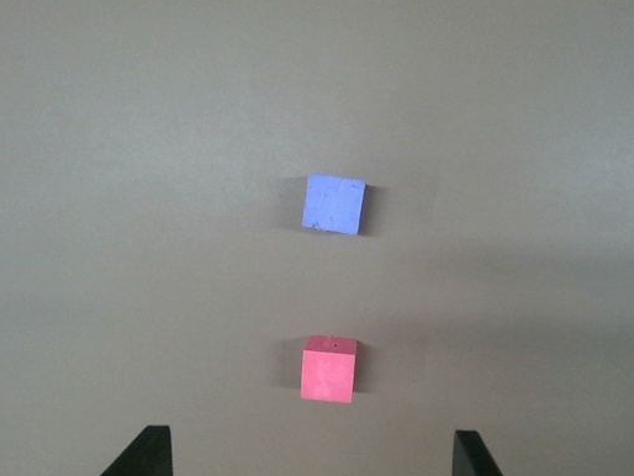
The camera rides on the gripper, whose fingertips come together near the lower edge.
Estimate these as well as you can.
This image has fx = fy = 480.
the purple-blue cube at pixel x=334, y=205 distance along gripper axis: 37cm
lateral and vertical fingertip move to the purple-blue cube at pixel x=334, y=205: right 0cm, up 11cm
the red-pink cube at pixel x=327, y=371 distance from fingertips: 39cm
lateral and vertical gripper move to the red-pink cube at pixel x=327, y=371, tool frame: left 1cm, down 8cm
